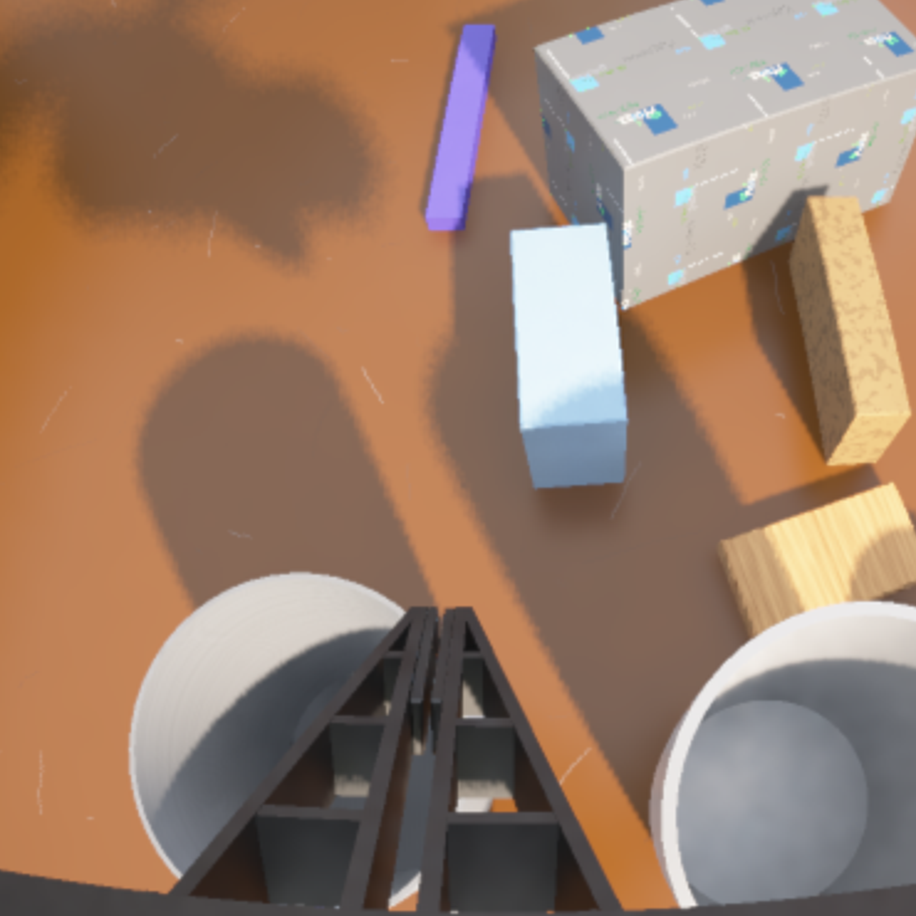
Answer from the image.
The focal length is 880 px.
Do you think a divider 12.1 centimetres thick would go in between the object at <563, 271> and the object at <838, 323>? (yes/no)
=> No
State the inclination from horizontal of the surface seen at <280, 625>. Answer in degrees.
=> 87°
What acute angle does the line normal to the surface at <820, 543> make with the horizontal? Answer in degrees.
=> 90°
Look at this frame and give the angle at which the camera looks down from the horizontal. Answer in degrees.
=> 66°
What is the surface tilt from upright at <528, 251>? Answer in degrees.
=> 90°
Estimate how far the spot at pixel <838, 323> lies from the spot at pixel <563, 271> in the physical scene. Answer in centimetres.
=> 9.9 centimetres
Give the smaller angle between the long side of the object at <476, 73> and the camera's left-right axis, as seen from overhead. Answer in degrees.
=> 83°
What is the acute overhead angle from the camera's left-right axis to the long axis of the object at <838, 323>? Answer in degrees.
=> 90°
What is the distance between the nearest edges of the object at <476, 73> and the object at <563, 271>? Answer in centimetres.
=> 5.2 centimetres
